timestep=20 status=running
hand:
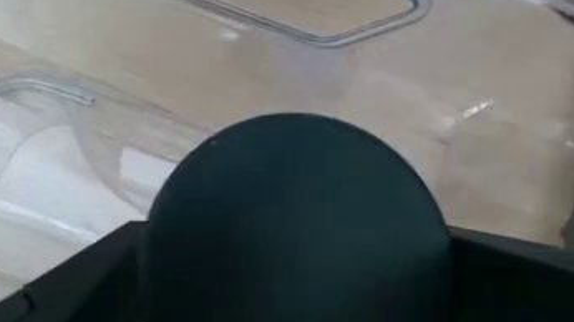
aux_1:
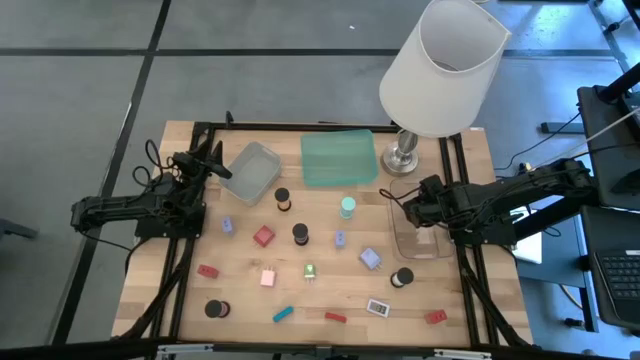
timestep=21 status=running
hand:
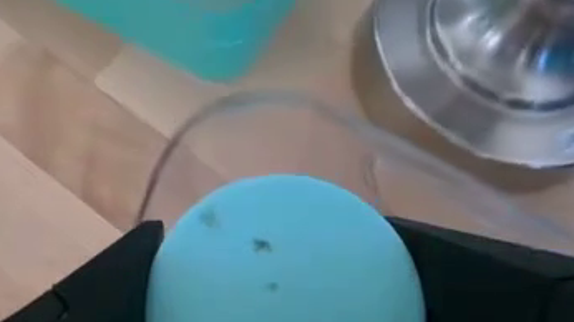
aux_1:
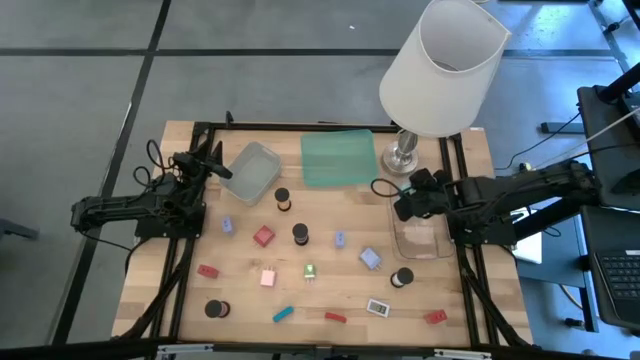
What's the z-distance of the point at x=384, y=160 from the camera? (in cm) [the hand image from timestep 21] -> About 25.9 centimeters
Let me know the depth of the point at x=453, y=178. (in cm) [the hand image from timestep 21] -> About 25.5 centimeters
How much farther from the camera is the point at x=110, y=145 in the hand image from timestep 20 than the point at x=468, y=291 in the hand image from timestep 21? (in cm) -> 9.9 centimeters
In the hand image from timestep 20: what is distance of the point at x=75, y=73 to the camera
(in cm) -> About 17.7 centimeters
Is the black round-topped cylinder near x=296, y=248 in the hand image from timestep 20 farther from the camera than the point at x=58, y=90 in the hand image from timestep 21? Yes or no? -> No
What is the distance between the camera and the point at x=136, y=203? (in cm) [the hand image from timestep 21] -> About 24.0 centimeters
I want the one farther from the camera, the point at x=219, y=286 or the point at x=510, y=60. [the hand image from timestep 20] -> The point at x=510, y=60
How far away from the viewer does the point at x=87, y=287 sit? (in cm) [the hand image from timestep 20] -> About 7.2 centimeters
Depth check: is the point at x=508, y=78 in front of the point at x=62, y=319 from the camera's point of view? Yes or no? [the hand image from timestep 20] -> No
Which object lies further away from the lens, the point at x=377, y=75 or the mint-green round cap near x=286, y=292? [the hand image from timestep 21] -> The point at x=377, y=75
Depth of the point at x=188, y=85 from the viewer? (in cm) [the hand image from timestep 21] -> About 26.3 centimeters
